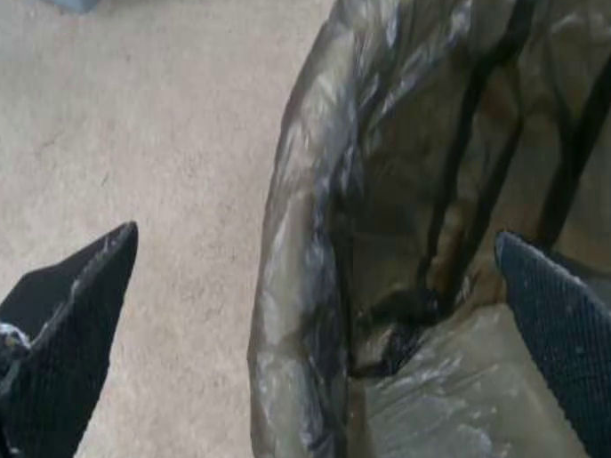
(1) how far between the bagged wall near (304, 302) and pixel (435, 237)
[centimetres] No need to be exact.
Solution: 20 centimetres
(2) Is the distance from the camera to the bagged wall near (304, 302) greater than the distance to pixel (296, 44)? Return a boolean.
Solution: False
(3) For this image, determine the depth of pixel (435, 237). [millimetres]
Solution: 282 millimetres
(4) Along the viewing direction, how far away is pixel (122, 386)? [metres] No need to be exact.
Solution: 0.34 metres
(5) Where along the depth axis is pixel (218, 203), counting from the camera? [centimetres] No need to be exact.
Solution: 41 centimetres
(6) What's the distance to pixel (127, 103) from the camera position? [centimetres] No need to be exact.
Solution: 46 centimetres
